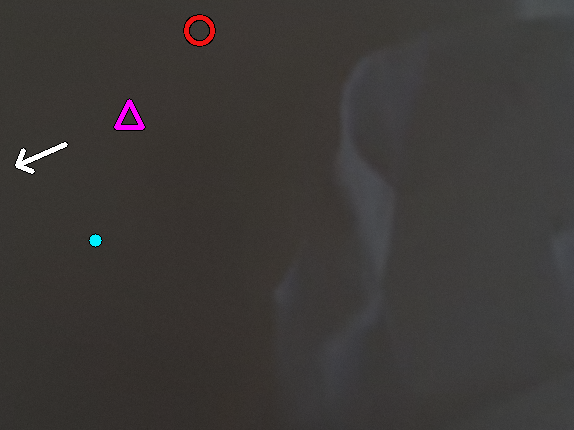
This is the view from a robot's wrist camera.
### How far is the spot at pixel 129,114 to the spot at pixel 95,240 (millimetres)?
approx. 27 millimeters

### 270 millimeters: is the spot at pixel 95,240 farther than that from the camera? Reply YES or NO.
NO

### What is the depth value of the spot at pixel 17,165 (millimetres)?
approx. 198 millimeters

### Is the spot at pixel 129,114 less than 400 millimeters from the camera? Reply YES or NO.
YES

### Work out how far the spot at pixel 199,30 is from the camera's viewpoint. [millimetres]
approx. 201 millimeters

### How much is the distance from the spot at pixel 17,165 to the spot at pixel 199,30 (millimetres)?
approx. 47 millimeters

